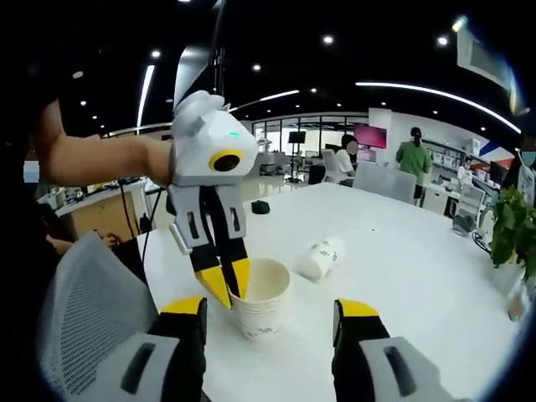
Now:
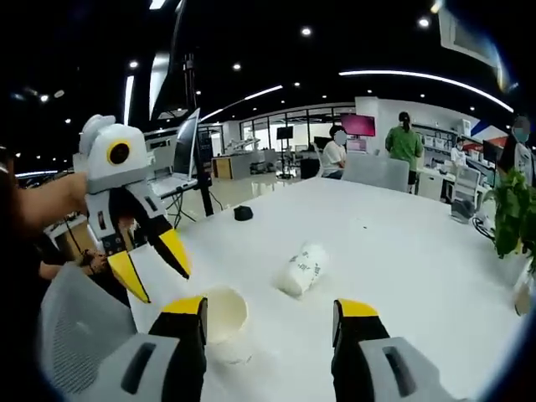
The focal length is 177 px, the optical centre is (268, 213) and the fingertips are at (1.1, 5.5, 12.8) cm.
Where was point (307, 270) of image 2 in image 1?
[327, 257]
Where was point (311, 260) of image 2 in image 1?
[331, 248]
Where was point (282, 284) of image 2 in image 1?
[302, 267]
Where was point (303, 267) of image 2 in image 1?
[324, 253]
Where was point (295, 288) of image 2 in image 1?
[315, 271]
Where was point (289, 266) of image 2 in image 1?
[310, 252]
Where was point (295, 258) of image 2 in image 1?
[315, 246]
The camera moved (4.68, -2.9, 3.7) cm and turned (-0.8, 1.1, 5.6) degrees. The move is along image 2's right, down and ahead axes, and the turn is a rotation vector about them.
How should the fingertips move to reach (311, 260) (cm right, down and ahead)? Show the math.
Match in image 1: (331, 248)
Lens distortion: small
Corrected for the turn = (331, 248) rotated by (0.8, -1.1, -5.6) degrees = (330, 239)
Parallax in y = 239 - 260 = -21 px
Pixels from centre = 239 - 213 = 26 px
Depth = (focal length * move down - pixels from centre * move ahead) / parallax = (177 * (-2.9) - 26 * 3.7) / (-21) = (-513.3 - 96.2) / (-21) = -609.5 / (-21) = 29.0 cm
Right of the camera ~ 7.5 cm
Down from the camera ~ 8.1 cm
From the fingertips = (right, down, depth) - fingertips = (7.5, 8.1, 29.0) - (1.1, 5.5, 12.8) = (6.4, 2.6, 16.2) cm
Would closing now pinch that exact spot? no
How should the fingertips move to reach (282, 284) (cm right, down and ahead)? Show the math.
Match in image 1: (302, 267)
Lens distortion: small
Corrected for the turn = (302, 267) rotated by (0.8, -1.1, -5.6) degrees = (303, 261)
Parallax in y = 261 - 284 = -23 px
Pixels from centre = 261 - 213 = 48 px
Depth = (focal length * move down - pixels from centre * move ahead) / parallax = (177 * (-2.9) - 48 * 3.7) / (-23) = (-513.3 - 177.6) / (-23) = -690.9 / (-23) = 30.0 cm
Right of the camera ~ 2.6 cm
Down from the camera ~ 12.8 cm
From the fingertips = (right, down, depth) - fingertips = (2.6, 12.8, 30.0) - (1.1, 5.5, 12.8) = (1.5, 7.3, 17.2) cm
Would closing now pinch that exact spot? no
